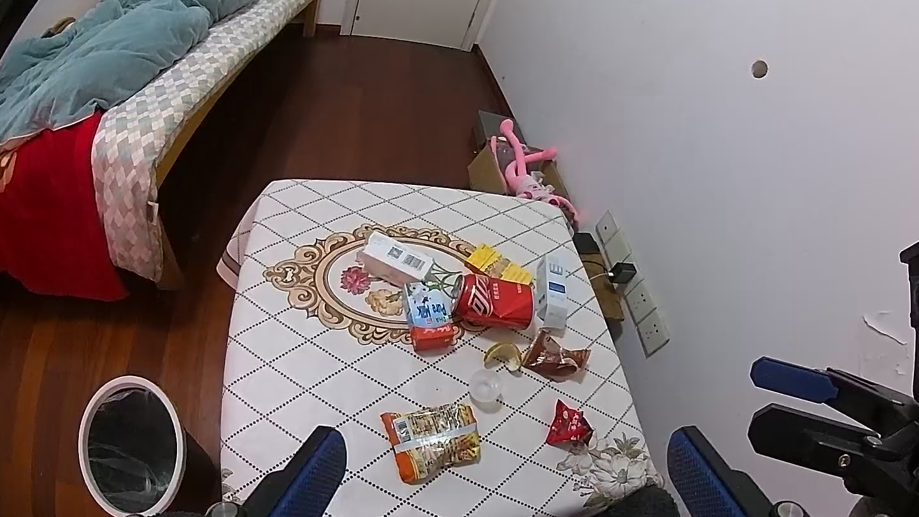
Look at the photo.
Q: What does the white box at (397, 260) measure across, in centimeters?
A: 5.3 cm
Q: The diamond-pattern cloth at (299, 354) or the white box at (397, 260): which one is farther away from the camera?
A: The white box
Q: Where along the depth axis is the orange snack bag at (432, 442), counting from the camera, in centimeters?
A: 39.9 cm
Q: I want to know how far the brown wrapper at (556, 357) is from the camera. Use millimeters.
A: 523 mm
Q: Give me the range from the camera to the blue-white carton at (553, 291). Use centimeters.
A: 57.9 cm
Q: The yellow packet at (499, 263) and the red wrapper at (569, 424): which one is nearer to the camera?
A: The red wrapper
